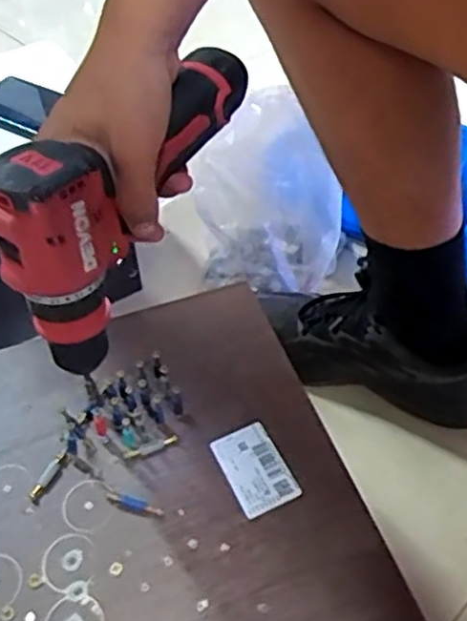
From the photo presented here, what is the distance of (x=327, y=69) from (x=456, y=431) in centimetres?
40.2

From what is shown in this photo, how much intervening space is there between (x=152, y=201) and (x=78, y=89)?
0.077 m

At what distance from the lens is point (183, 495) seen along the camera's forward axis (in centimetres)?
46.9

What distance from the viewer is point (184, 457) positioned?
1.601 ft

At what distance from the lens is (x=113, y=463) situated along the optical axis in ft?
1.592

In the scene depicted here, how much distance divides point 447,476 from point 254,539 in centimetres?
31.3

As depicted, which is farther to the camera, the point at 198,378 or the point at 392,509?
the point at 392,509

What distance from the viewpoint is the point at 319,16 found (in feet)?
1.584

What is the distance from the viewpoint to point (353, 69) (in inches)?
19.87

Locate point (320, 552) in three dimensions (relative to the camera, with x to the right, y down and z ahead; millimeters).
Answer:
(52, 147, 442)

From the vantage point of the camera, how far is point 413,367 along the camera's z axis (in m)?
0.665

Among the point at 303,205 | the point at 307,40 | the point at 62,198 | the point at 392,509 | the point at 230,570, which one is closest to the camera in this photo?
the point at 62,198

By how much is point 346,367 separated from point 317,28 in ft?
1.201

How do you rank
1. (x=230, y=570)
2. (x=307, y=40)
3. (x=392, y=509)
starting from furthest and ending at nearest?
1. (x=392, y=509)
2. (x=307, y=40)
3. (x=230, y=570)

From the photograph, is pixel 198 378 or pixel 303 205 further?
pixel 303 205

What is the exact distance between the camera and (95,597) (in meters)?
0.427

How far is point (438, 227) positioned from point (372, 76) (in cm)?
14.9

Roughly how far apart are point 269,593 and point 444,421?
0.367m

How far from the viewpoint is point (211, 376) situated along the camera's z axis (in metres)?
0.526

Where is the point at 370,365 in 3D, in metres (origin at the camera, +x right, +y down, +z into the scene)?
(0.139, 0.054, 0.719)

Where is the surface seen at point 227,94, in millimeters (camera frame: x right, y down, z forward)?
(-3, -135, 412)

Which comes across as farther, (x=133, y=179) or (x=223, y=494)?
(x=223, y=494)

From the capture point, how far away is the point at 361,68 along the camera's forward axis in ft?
1.654
